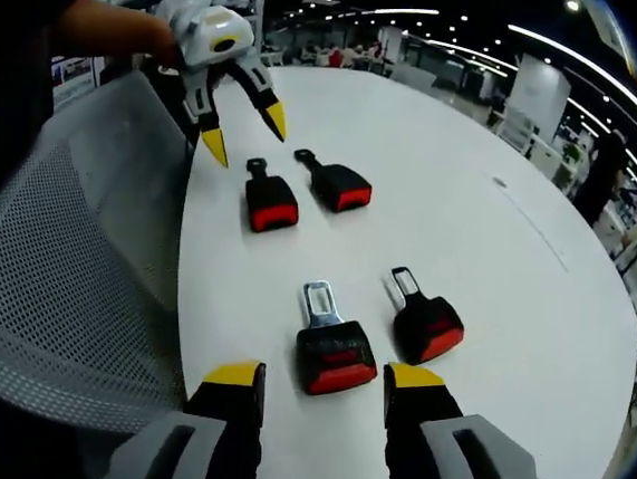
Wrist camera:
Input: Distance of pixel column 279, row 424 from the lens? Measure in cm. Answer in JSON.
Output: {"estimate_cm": 12.7}
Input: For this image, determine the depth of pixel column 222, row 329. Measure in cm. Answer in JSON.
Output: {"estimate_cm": 17.2}
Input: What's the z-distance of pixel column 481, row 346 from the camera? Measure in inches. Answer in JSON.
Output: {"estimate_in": 6.9}
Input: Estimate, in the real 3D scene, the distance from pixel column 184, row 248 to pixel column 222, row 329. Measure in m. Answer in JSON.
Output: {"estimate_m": 0.104}
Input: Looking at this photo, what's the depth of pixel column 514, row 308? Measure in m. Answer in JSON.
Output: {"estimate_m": 0.207}
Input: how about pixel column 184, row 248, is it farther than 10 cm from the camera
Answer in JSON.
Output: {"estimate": true}
